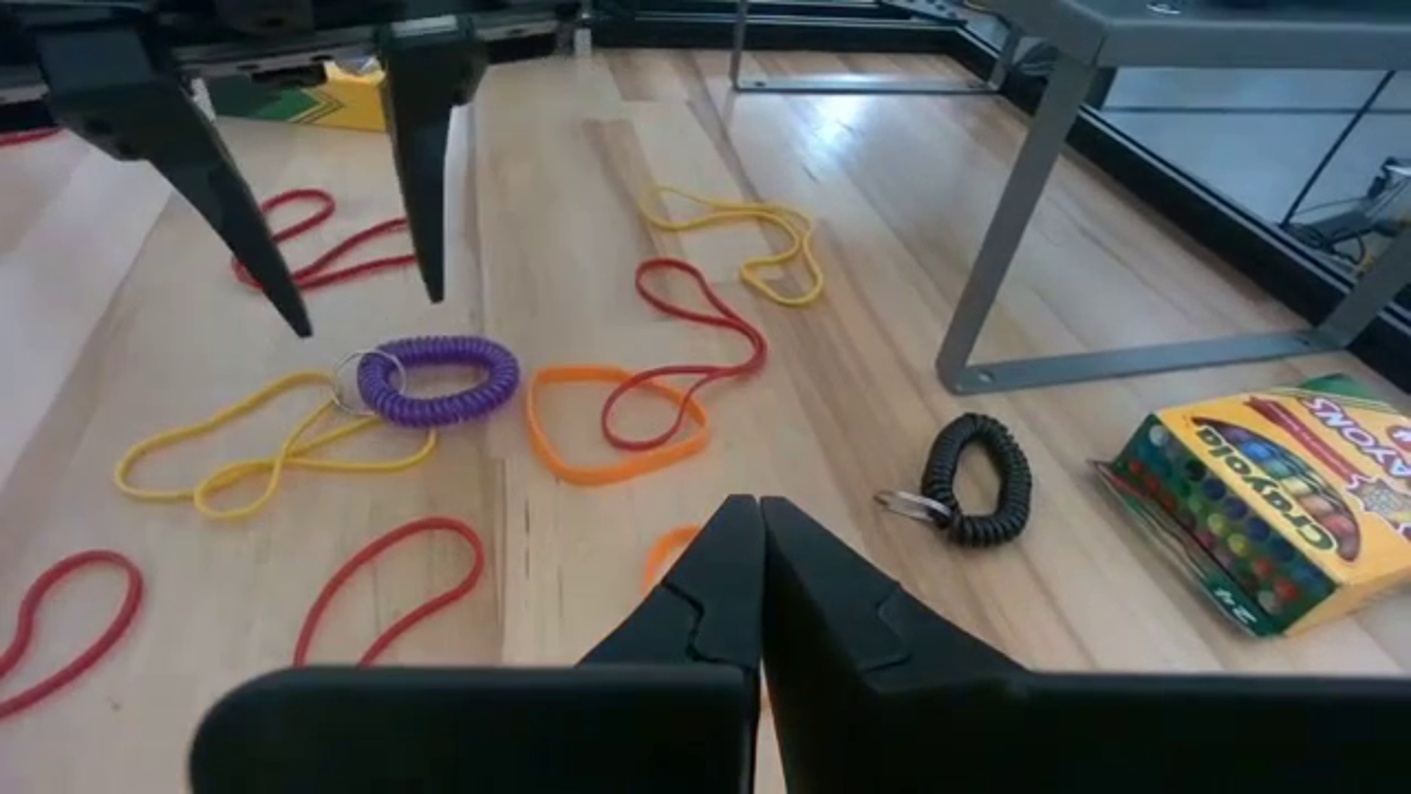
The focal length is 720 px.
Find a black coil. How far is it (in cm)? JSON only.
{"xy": [973, 530], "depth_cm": 22.1}
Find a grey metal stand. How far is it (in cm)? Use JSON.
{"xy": [1050, 371], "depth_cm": 29.6}
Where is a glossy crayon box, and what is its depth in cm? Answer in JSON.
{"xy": [1271, 470], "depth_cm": 22.6}
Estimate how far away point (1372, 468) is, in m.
0.230
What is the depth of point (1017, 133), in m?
0.488
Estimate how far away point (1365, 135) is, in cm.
304.0
